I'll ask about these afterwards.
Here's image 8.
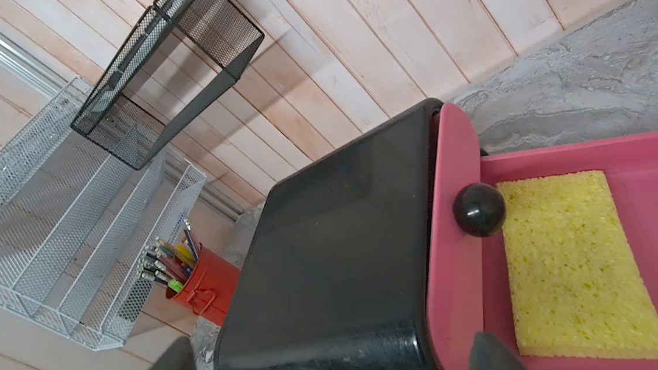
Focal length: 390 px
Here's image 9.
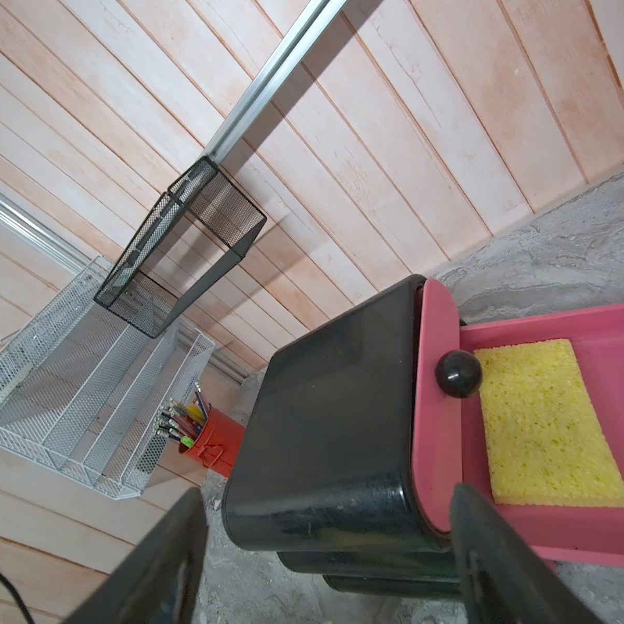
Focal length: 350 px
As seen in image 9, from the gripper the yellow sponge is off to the right.
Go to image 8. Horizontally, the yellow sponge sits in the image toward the right.
